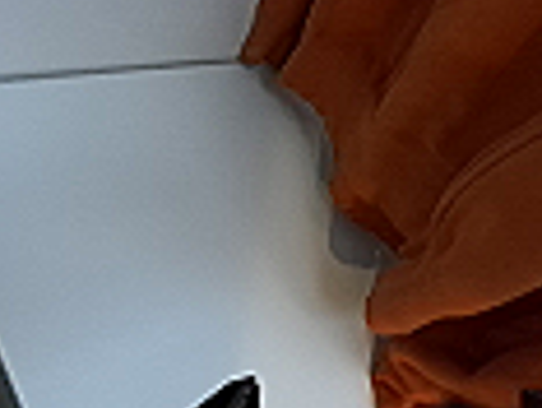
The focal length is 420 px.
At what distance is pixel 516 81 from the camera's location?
9.50 inches

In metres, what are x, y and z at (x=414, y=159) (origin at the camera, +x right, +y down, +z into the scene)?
(0.107, -0.033, 0.302)

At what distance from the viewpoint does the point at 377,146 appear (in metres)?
0.312

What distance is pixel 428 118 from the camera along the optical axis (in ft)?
0.933

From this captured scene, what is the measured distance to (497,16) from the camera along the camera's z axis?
22.8cm

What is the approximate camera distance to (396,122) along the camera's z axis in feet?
0.978

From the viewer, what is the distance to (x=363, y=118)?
13.14 inches

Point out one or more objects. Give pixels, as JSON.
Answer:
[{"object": "white panel", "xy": [136, 224]}]

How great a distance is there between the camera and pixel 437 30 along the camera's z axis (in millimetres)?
253

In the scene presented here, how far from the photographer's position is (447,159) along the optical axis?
0.285 m
